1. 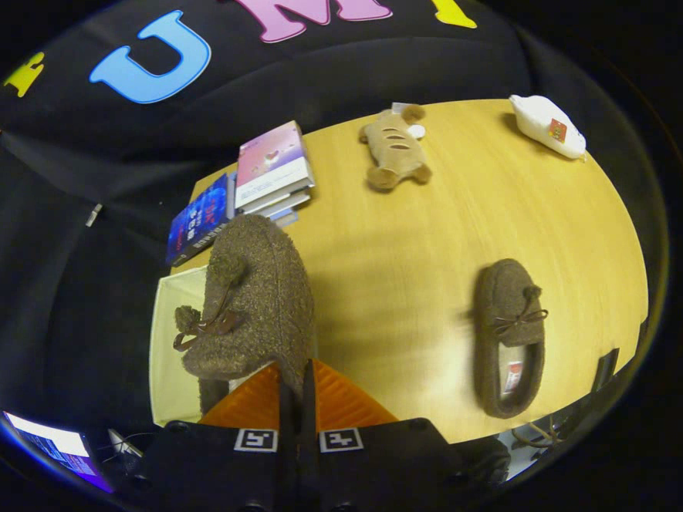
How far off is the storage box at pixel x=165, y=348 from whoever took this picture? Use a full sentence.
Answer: The distance from the camera to the storage box at pixel x=165, y=348 is 295 millimetres.
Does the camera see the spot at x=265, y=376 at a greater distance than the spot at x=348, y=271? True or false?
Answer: False
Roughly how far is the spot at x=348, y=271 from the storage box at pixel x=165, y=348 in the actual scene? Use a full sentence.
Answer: The vector from the spot at x=348, y=271 to the storage box at pixel x=165, y=348 has a length of 335 millimetres.
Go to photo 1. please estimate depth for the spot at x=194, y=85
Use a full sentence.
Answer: The z-distance from the camera to the spot at x=194, y=85 is 441 millimetres.
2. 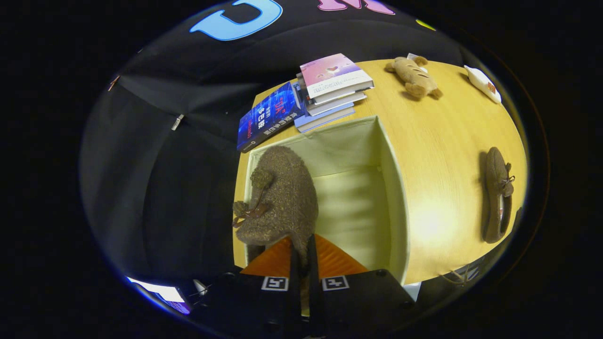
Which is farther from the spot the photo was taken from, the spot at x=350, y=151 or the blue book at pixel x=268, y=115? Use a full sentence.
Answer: Seen from the camera, of the spot at x=350, y=151 and the blue book at pixel x=268, y=115 the further one is the blue book at pixel x=268, y=115.
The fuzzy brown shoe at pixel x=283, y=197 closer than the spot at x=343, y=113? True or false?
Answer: True
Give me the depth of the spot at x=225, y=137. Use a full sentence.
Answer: The range from the camera to the spot at x=225, y=137 is 832 millimetres.
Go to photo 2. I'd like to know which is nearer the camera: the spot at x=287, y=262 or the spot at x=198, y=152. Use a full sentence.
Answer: Of the spot at x=287, y=262 and the spot at x=198, y=152, the one in front from the camera's view is the spot at x=287, y=262.
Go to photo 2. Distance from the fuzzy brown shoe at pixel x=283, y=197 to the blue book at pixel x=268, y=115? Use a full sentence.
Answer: The Euclidean distance from the blue book at pixel x=268, y=115 to the fuzzy brown shoe at pixel x=283, y=197 measures 384 millimetres.
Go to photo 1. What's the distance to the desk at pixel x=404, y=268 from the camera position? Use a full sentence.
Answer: The camera is separated from the desk at pixel x=404, y=268 by 392 millimetres.
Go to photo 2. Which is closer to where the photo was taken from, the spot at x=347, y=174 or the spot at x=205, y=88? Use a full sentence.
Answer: Comparing how far the spot at x=347, y=174 and the spot at x=205, y=88 are from the camera, the nearer is the spot at x=347, y=174.
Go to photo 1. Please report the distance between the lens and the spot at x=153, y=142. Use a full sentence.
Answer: The spot at x=153, y=142 sits 587 millimetres from the camera.
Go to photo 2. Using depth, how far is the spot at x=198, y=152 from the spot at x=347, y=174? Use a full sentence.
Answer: The estimated distance from the spot at x=347, y=174 to the spot at x=198, y=152 is 785 millimetres.
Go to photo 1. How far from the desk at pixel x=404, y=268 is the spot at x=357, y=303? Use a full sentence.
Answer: The spot at x=357, y=303 and the desk at pixel x=404, y=268 sit about 96 millimetres from each other.
